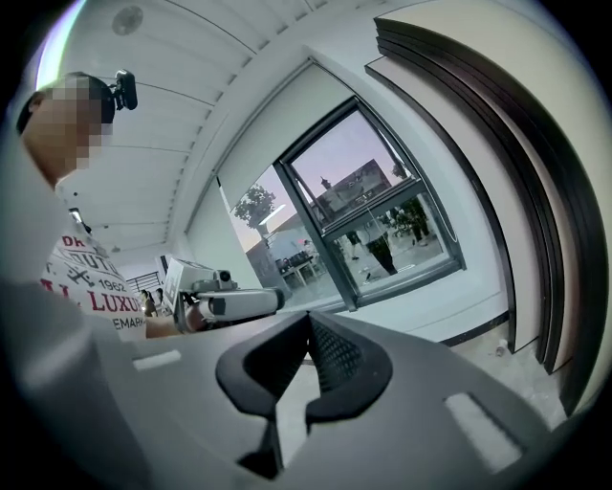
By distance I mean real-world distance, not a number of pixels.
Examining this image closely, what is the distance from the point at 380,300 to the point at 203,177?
2.459m

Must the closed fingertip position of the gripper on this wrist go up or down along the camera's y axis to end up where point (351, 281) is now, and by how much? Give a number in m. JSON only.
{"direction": "down", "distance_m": 0.274}

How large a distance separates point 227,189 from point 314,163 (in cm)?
109.8

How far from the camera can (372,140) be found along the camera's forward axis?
0.853m

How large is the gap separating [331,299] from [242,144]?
5.907 ft

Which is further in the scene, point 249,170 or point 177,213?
point 177,213

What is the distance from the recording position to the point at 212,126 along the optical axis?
115.0 centimetres

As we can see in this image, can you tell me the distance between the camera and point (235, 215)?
1516 mm

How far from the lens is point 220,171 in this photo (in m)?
1.550

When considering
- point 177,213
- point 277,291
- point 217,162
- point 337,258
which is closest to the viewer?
point 277,291

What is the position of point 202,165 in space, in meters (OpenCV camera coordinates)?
(-1.349, -0.983, 1.454)

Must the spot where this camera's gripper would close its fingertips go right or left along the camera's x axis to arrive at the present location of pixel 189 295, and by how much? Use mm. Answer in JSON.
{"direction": "left", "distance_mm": 145}

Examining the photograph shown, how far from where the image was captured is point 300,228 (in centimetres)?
117.5

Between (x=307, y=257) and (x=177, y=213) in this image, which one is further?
(x=177, y=213)

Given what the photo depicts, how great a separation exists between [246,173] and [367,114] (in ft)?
3.974

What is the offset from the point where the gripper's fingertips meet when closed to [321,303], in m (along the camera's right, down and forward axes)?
(0.123, 0.497, 1.130)

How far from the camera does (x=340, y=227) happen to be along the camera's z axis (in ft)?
3.460

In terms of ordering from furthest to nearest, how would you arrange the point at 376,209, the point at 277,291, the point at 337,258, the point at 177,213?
the point at 177,213 → the point at 337,258 → the point at 376,209 → the point at 277,291

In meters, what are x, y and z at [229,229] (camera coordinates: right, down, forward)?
(-0.958, -0.162, 1.601)

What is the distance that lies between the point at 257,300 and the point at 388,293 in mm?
1107

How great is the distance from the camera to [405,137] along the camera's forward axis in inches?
25.36

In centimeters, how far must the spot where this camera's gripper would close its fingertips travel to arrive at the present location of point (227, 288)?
15.1

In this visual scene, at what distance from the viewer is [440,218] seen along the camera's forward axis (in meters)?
0.765

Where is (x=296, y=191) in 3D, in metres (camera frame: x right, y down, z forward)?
(-0.098, -0.416, 1.142)

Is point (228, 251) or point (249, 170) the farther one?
point (228, 251)

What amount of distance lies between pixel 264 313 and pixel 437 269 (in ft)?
3.837

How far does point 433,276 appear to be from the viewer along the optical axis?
2.594 ft
